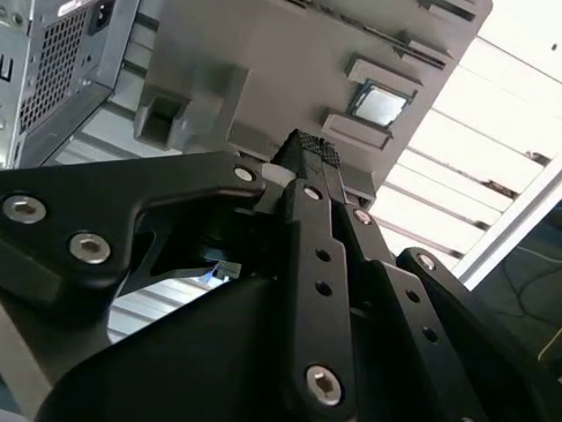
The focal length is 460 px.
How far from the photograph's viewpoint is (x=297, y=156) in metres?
0.15

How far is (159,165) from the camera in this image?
0.10 m

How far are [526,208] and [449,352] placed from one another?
391mm

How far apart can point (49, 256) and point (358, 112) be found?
31.6 cm

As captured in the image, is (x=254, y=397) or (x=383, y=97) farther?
(x=383, y=97)

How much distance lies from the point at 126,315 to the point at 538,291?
153.6cm

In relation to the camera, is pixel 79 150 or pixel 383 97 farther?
pixel 79 150

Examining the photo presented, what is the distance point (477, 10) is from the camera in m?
0.30

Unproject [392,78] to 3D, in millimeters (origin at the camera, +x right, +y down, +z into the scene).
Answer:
(84, -99, 337)

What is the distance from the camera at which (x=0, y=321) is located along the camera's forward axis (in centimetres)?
7.2

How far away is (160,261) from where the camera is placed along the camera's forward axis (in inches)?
4.21

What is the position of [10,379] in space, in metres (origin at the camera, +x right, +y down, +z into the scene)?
(-0.042, 0.026, 0.072)

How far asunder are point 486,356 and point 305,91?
284mm

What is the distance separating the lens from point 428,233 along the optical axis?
0.44 m

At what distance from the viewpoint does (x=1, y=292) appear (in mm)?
72

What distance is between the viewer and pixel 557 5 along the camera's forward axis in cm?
32.0

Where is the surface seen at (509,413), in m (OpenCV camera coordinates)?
(0.046, 0.041, 0.094)

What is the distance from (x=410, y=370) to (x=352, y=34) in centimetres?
29.5

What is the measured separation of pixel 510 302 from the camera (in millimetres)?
1643

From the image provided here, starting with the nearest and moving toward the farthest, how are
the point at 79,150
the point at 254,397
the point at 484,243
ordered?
the point at 254,397
the point at 79,150
the point at 484,243

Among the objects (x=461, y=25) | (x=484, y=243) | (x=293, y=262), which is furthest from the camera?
(x=484, y=243)

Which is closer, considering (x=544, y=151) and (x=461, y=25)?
(x=461, y=25)

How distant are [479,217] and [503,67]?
144 mm
